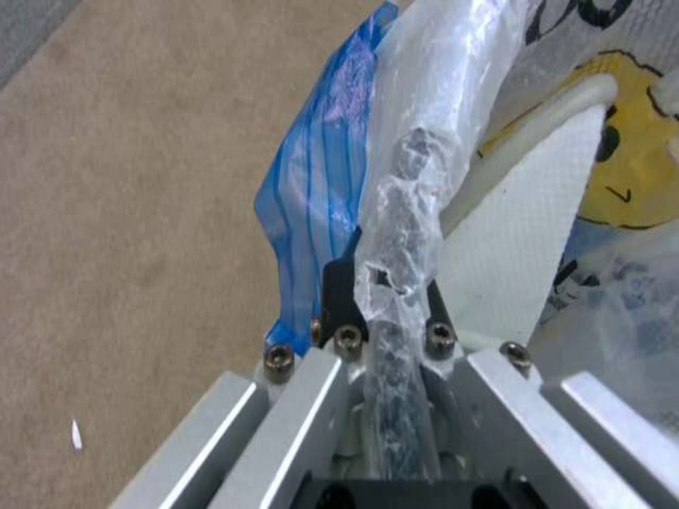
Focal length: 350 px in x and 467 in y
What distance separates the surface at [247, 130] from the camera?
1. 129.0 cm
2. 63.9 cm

2

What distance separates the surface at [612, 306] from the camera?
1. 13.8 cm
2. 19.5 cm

2

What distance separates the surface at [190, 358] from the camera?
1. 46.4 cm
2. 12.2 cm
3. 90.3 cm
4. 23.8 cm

1

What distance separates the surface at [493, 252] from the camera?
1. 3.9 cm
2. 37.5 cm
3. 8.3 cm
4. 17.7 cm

4

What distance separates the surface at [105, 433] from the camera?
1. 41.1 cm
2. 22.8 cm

1

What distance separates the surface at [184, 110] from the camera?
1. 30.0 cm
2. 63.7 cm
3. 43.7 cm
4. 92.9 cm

2

